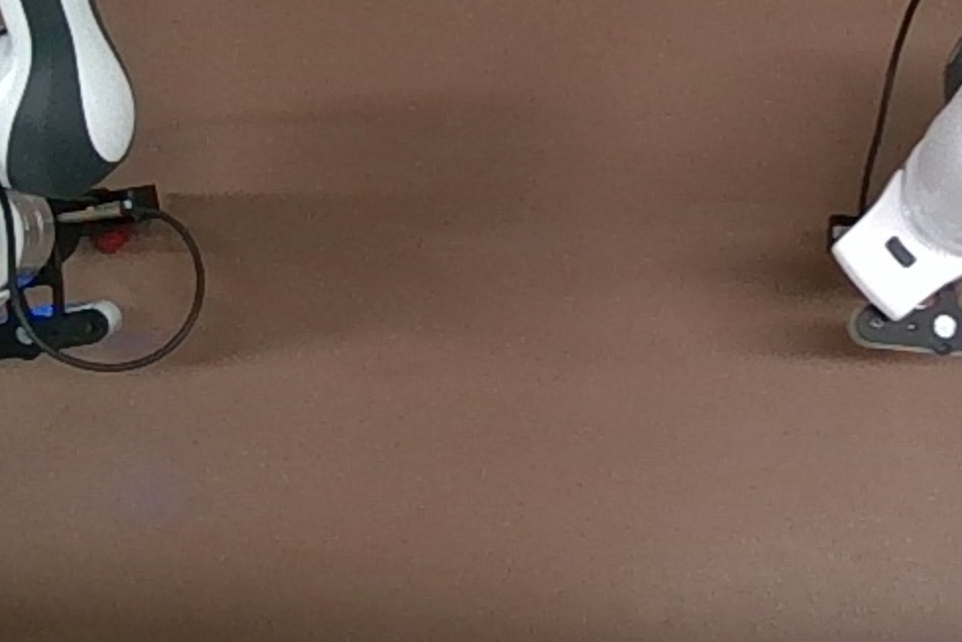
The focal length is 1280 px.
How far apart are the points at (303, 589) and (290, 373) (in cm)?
17.2
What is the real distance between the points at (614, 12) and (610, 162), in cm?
14.2
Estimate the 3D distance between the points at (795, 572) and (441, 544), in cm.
27.9
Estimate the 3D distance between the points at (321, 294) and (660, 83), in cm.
34.3
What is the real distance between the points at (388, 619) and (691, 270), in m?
0.37
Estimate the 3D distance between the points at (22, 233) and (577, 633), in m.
0.50
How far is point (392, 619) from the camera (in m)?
0.99
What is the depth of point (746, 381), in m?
1.05
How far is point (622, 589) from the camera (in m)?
1.00
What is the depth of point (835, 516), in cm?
101.6
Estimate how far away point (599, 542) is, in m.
1.01
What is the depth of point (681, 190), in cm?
110.5
